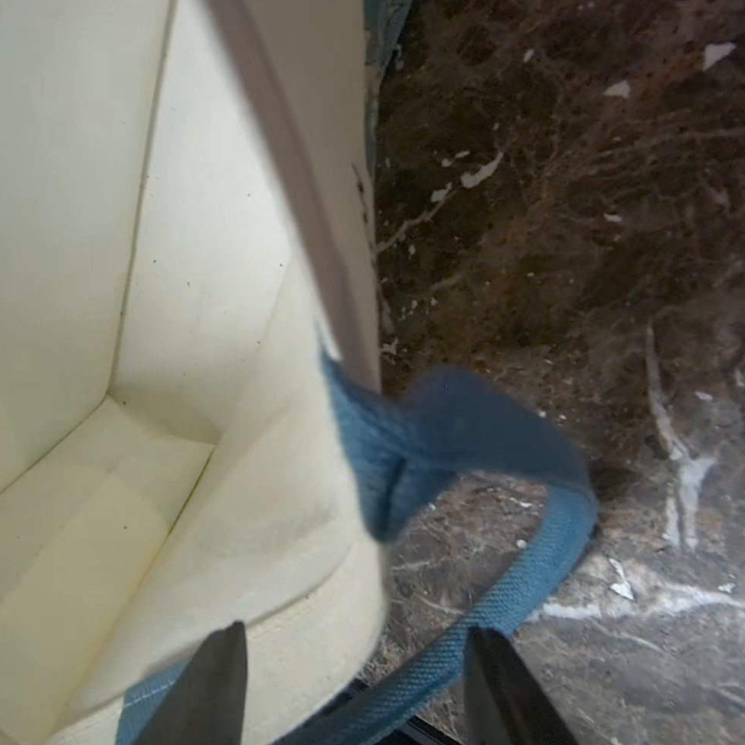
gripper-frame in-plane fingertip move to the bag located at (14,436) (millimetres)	183 left, then 73 down
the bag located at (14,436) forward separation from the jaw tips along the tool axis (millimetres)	163
